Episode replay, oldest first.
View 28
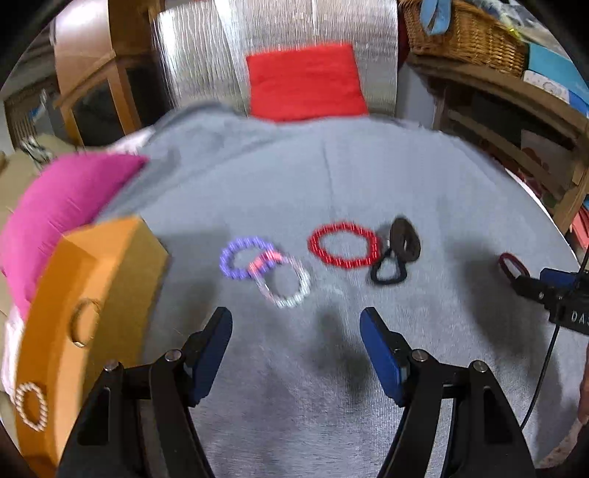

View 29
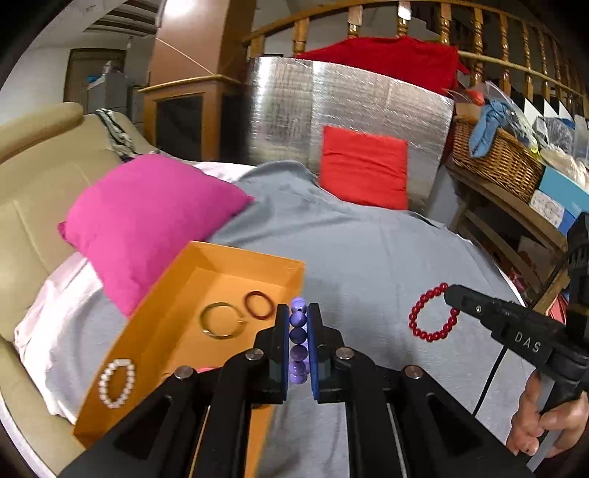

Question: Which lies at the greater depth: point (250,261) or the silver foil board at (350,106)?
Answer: The silver foil board at (350,106).

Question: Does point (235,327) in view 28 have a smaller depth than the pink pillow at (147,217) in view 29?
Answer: Yes.

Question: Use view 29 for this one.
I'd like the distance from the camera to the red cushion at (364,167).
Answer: 0.882 m.

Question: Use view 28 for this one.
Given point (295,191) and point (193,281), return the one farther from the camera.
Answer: Point (295,191).

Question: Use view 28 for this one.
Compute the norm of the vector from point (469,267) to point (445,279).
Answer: 0.041 m.

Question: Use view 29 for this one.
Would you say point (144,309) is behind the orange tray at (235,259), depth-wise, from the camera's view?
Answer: No.

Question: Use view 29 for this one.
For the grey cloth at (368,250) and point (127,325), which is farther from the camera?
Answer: The grey cloth at (368,250).

